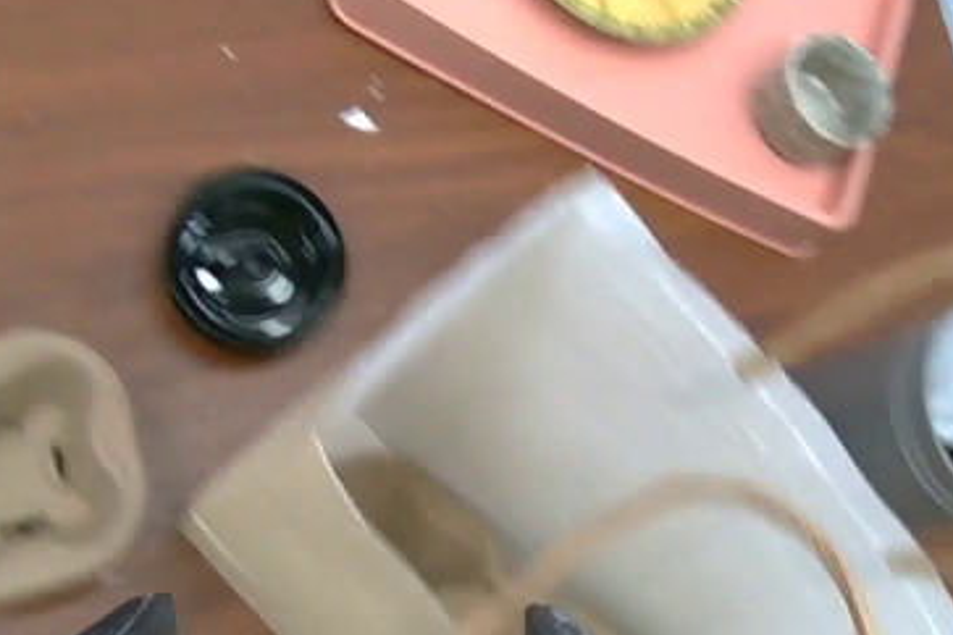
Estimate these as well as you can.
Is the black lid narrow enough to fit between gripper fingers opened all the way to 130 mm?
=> yes
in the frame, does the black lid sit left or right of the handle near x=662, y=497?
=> left
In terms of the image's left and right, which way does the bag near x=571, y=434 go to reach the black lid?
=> left
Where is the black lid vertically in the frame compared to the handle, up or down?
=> up
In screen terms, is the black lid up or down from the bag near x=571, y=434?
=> up
